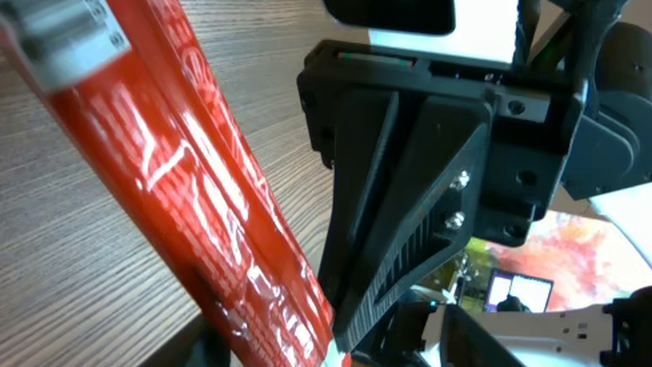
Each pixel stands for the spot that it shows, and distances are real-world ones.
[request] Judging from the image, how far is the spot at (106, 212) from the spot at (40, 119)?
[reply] Close to 65 mm.
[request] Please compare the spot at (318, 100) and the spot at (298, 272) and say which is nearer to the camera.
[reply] The spot at (298, 272) is nearer.
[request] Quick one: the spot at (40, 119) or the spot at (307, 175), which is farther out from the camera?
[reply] The spot at (307, 175) is deeper.
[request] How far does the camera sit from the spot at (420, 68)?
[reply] Approximately 144 mm.
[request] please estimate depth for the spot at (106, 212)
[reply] It's roughly 247 mm from the lens.
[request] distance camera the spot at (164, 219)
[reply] That's 67 mm.
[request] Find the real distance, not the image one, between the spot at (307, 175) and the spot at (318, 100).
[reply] Around 301 mm.
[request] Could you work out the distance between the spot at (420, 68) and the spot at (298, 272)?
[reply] Around 85 mm, point to point.
